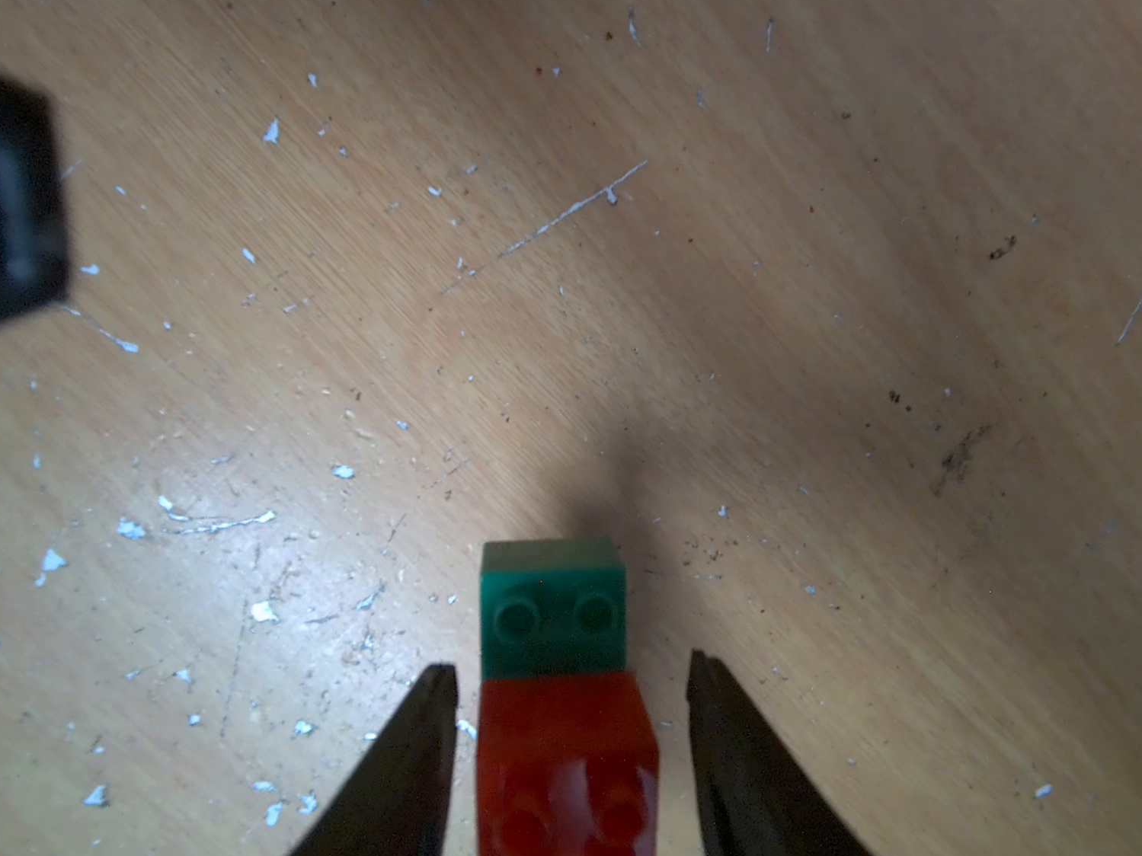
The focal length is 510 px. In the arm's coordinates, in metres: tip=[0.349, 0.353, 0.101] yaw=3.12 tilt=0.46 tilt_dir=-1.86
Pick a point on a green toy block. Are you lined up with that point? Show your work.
Green toy block: at (553, 585)
Where the gripper would land: (558, 692)
Error right in the image ≈ -0.001 m
Error up in the image ≈ 0.017 m
Image right, in the arm's axes = (cos(yaw), sin(yaw)) = (cos(3.12), sin(3.12)) = (-1.000, 0.022)
Image up, in the arm's axes = (-sin(yaw), cos(yaw)) = (-0.022, -1.000)
Move = error right · image right + error up · image up = -0.001 · (-1.000, 0.022) + 0.017 · (-0.022, -1.000) = (0.001, -0.017) m
Target = tip + move = (0.349, 0.353) + (0.001, -0.017) = (0.350, 0.336) m
Distance to move = √(0.001² + (-0.017)²) = 0.017 m
Lined up (within 0.02 m)? 0.017 < 0.02, so yes
